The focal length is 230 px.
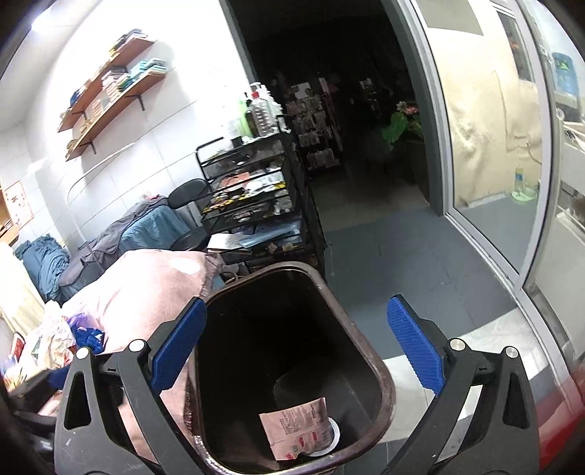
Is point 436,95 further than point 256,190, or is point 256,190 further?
point 436,95

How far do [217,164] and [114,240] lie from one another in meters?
0.676

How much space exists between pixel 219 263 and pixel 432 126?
1.367 meters

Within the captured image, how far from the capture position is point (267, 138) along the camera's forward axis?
747 millimetres

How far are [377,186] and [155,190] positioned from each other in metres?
2.025

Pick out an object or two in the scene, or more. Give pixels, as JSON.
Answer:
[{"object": "flat pink snack packet", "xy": [298, 428]}, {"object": "white-lidded yogurt cup", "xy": [335, 435]}]

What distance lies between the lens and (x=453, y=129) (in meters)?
1.014

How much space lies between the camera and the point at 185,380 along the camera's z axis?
0.201 meters

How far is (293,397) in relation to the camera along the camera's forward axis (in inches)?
16.73

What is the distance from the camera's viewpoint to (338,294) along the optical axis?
1133 mm

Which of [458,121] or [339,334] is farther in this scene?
[458,121]

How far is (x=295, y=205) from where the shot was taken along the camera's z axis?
0.735 meters

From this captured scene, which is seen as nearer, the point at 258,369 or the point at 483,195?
the point at 258,369

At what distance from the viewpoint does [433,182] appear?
1.337 meters

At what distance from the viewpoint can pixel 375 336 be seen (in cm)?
84.8

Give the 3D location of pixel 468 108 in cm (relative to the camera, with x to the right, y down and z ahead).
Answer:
(107.6, -80.1, 92.4)

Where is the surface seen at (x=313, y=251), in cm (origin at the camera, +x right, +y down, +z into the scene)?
(6.8, 6.5, 91.7)

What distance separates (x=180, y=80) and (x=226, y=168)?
2.788 ft
